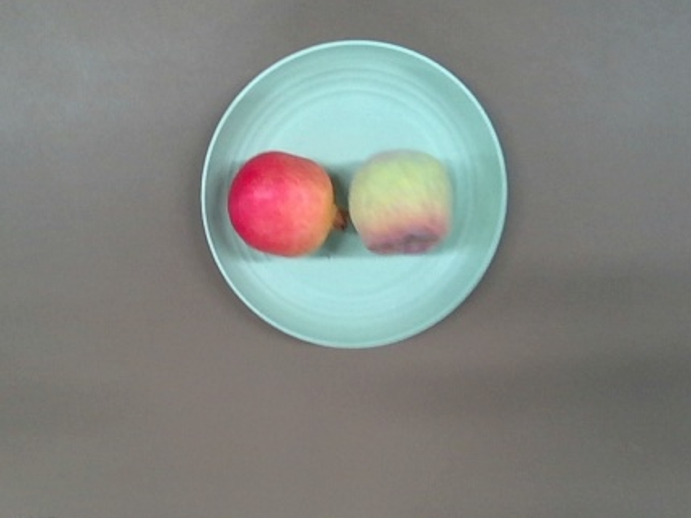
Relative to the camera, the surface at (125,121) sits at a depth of 19.1 inches.
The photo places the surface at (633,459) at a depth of 20.7 inches.
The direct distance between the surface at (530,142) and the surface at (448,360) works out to 7.1 inches.
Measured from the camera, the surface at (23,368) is 20.1 inches away.
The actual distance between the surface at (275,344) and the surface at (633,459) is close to 12.3 inches.
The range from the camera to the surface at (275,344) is 20.1 inches.
